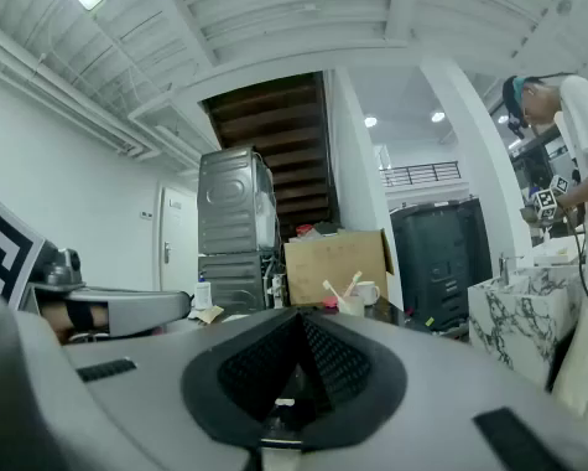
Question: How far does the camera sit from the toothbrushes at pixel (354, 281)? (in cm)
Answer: 71.9

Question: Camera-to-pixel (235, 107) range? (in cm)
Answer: 162.9

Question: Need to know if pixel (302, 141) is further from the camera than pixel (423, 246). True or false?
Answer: true

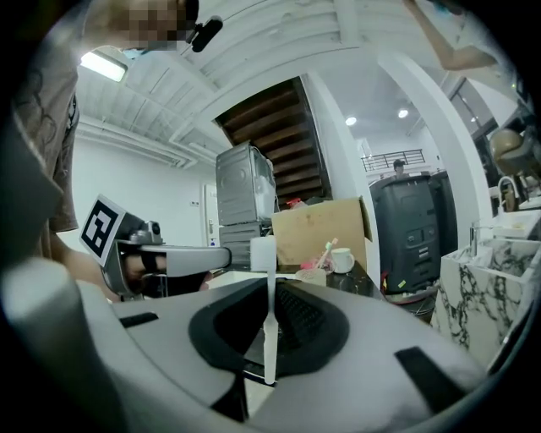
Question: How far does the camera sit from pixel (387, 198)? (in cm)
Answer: 76.5

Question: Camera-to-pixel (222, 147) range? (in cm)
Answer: 229.5

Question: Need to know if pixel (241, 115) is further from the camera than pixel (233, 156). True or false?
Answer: true

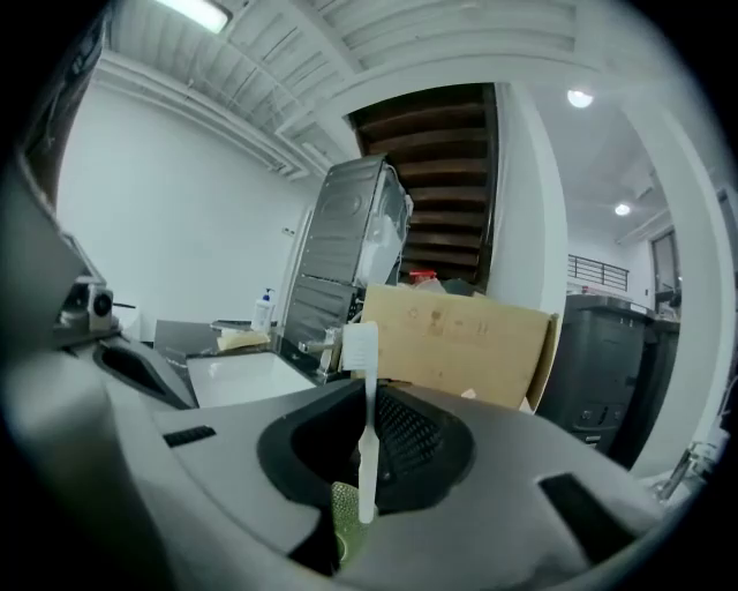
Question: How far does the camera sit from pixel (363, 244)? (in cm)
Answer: 88.4

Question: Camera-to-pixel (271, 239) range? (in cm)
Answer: 221.1

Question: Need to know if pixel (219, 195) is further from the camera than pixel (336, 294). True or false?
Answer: true

